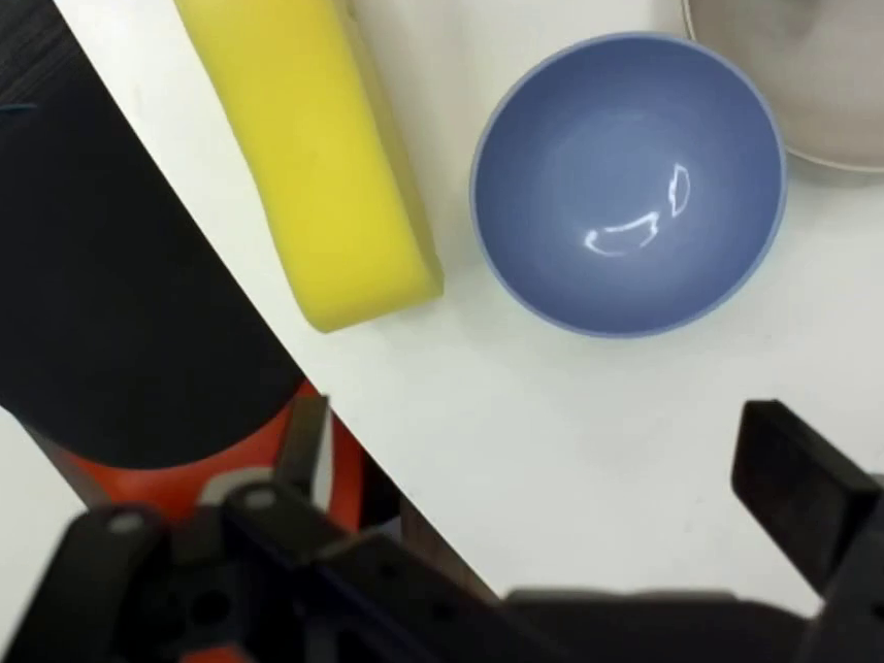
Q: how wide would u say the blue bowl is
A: 15.0 centimeters
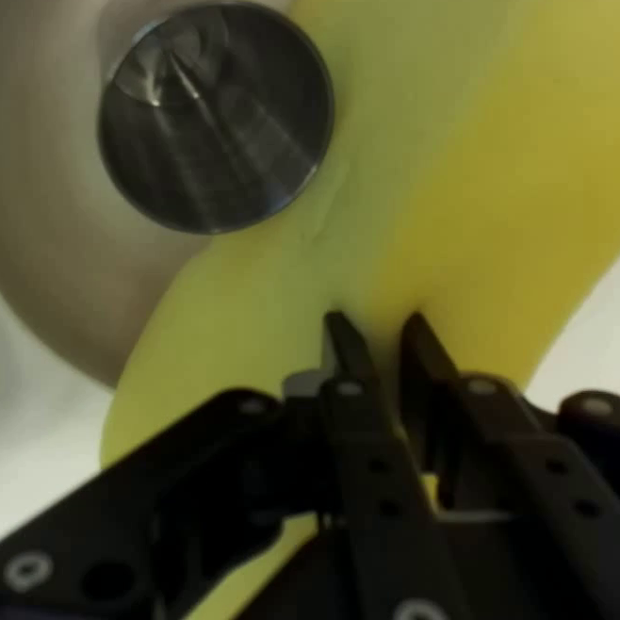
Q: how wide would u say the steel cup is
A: 5.4 centimeters
